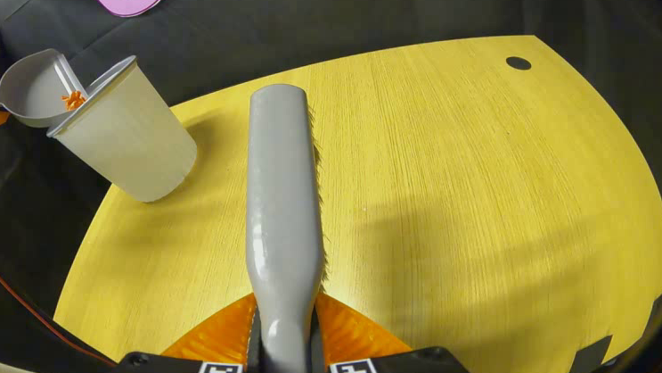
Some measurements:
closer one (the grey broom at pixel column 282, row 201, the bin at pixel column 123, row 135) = grey broom
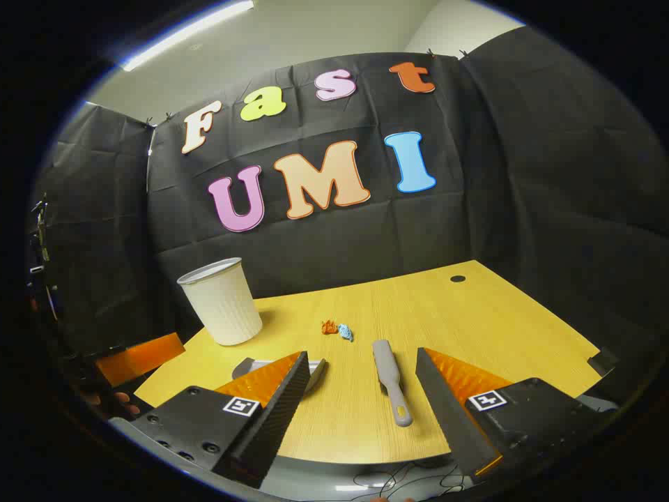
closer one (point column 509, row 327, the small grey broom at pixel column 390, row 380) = small grey broom at pixel column 390, row 380
